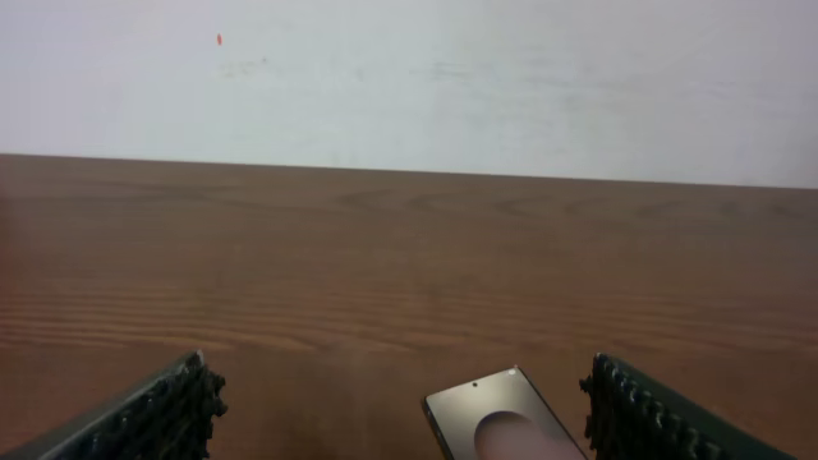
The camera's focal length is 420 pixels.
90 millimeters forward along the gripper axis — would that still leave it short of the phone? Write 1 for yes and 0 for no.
1
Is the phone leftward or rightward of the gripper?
right
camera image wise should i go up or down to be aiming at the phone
down
